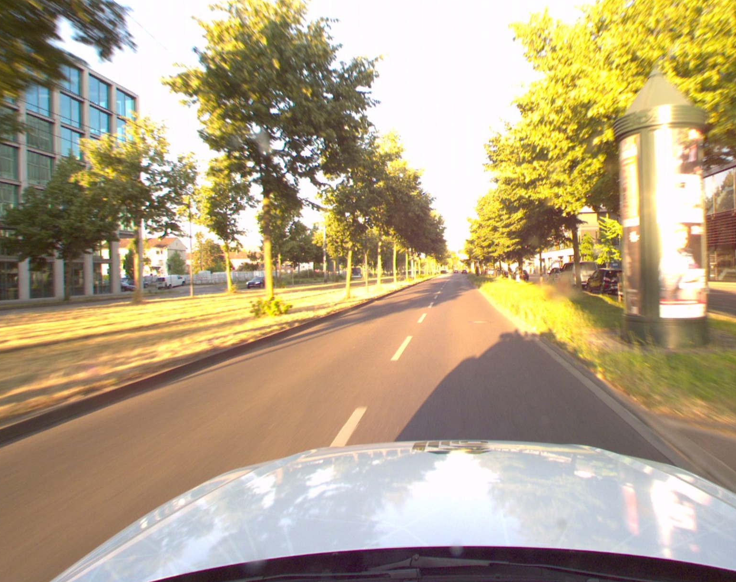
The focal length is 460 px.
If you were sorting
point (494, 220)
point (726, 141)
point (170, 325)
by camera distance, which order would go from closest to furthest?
point (726, 141) → point (170, 325) → point (494, 220)

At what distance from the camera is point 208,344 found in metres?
9.41

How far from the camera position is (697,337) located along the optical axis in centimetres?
755

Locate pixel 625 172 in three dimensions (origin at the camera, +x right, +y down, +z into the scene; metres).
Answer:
(5.04, -2.27, 8.23)

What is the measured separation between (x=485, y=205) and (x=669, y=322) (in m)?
36.0

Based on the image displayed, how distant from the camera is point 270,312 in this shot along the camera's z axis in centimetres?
1436

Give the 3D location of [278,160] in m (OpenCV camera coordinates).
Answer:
(-2.62, -4.01, 14.76)

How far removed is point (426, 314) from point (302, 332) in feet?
18.4

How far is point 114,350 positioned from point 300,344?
3.30 metres

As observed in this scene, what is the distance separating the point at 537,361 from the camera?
23.9 ft

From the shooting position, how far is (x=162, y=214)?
2635 centimetres

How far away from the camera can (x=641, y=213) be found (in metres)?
7.53

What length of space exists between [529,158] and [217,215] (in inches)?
1030

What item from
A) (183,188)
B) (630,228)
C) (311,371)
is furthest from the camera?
(183,188)

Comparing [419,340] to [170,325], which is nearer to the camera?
[419,340]

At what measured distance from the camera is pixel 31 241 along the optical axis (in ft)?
118

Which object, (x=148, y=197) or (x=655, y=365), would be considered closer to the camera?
(x=655, y=365)

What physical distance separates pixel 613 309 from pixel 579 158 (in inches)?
227

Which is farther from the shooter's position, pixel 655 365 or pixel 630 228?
pixel 630 228

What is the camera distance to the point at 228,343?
374 inches

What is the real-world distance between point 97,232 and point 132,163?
1737cm

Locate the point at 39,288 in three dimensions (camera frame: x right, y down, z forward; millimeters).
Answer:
(-32212, -447, 52994)

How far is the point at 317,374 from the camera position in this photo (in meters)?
7.18
